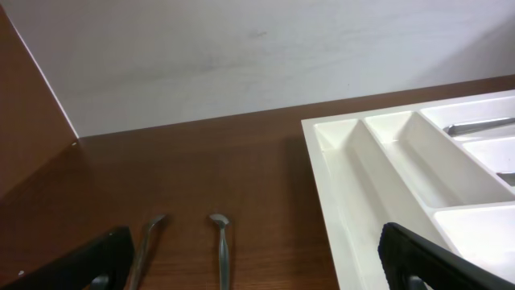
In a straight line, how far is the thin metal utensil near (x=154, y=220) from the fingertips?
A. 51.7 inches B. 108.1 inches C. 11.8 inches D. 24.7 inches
C
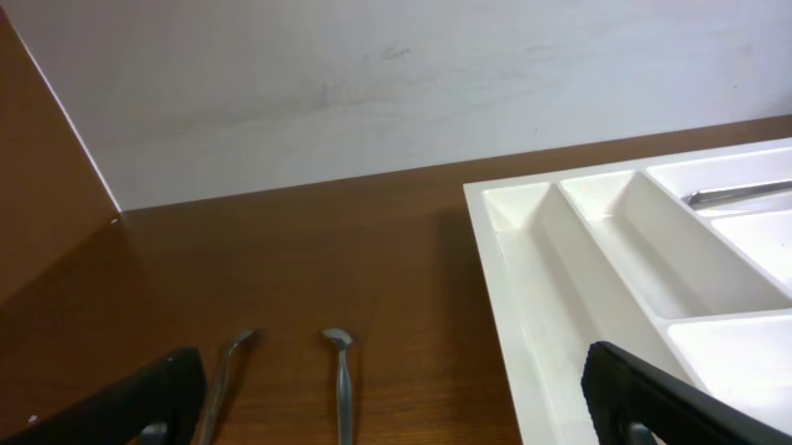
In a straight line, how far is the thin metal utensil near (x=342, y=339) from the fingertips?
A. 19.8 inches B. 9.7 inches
B
